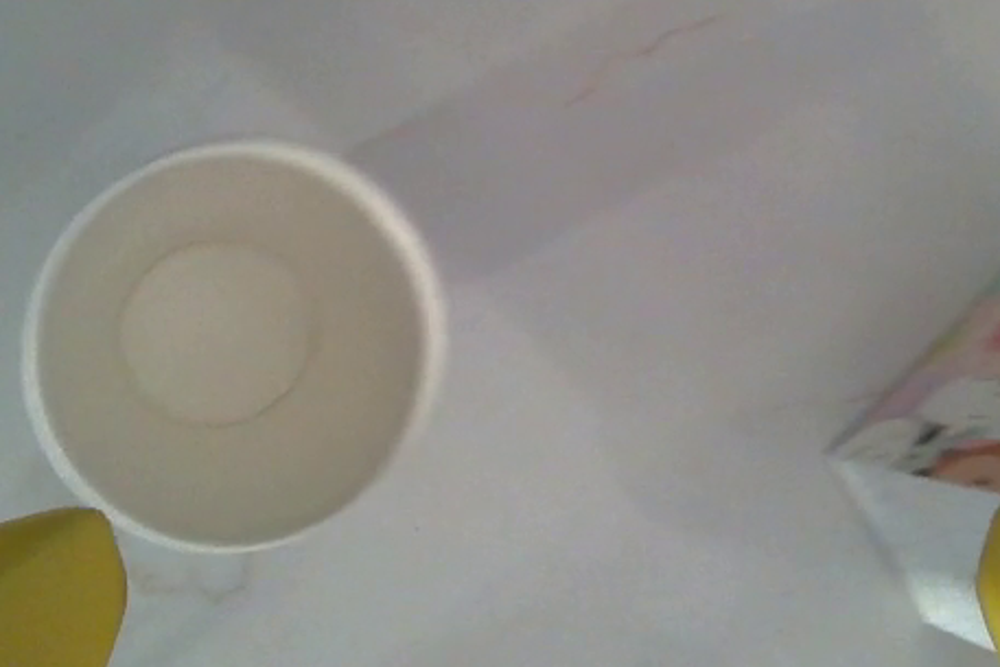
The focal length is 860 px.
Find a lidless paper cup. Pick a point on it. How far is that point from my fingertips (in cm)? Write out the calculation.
Where the fingertips would meet: pixel (549, 548), depth: about 9.4 cm
Lidless paper cup: pixel (233, 342), depth: about 31.8 cm
Ahead = object depth - fingertip depth = 31.8 - 9.4 = 22.4 cm
Right of the fingertips: about -11.3 cm
Down from the fingertips: about 0.7 cm
Distance = sqrt(ahead^2 + right^2 + down^2) = sqrt(22.4^2 + (-11.3)^2 + 0.7^2) = 25.1 cm
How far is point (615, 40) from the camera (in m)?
0.396
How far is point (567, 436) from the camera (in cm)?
36.9
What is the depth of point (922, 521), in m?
0.396
